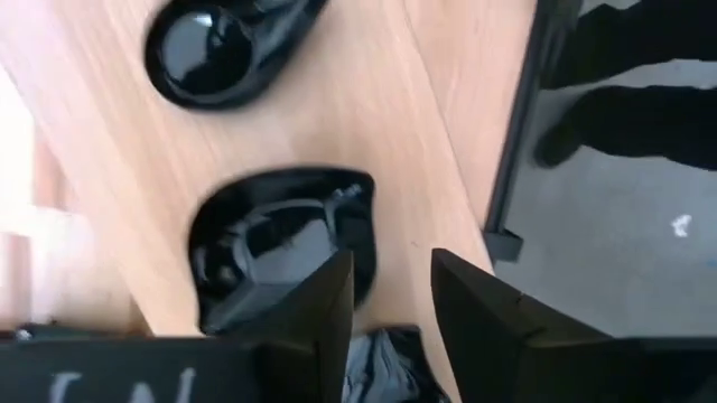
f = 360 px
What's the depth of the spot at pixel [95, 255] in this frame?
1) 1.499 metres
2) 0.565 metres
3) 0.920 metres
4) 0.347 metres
4)
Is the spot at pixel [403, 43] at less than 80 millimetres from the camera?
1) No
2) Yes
1)
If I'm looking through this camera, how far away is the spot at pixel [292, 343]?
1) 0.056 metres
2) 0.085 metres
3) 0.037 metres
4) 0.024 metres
1)
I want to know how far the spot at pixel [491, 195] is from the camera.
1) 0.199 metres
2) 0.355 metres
2)
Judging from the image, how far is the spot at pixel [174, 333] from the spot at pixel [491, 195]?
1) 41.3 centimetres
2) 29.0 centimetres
2)
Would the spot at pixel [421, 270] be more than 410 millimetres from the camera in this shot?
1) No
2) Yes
1)
